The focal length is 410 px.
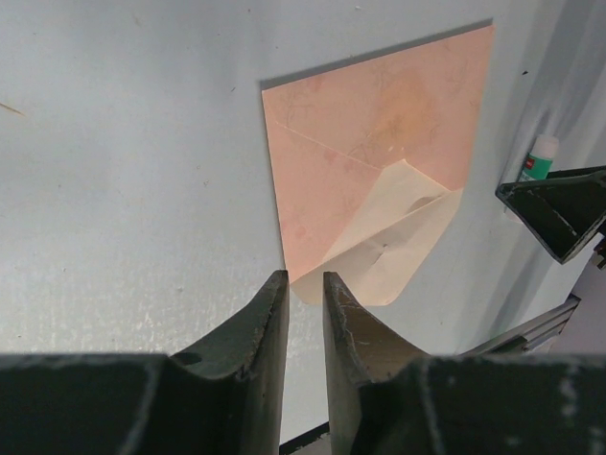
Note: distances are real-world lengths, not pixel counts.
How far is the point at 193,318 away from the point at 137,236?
0.192ft

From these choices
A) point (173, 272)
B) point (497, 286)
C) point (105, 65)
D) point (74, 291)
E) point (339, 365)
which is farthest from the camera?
point (497, 286)

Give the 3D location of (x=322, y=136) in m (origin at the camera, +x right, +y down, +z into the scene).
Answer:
(0.010, -0.045, 0.204)

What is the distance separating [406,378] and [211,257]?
6.62 inches

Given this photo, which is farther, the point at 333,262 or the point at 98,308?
the point at 333,262

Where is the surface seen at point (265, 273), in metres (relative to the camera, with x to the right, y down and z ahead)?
(-0.020, 0.025, 0.225)

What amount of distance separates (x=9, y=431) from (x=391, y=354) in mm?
59

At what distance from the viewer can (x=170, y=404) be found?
0.04 m

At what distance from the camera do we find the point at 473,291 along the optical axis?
1.372 feet

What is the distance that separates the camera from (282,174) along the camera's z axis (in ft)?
0.66

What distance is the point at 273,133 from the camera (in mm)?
187

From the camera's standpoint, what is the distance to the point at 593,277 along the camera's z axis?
2.353ft

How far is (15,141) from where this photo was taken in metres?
0.13

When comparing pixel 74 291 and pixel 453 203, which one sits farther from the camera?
pixel 453 203

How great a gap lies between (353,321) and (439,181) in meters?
0.21

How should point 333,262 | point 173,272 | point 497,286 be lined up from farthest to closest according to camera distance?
point 497,286
point 333,262
point 173,272

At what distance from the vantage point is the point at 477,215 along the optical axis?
344 millimetres

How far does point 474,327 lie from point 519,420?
489 millimetres

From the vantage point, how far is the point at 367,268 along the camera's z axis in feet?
0.92

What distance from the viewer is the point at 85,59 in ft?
0.43

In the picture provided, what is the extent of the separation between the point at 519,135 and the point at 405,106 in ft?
0.49

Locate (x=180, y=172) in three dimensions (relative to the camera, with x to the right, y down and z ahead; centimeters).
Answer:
(-5.0, -2.2, 16.9)
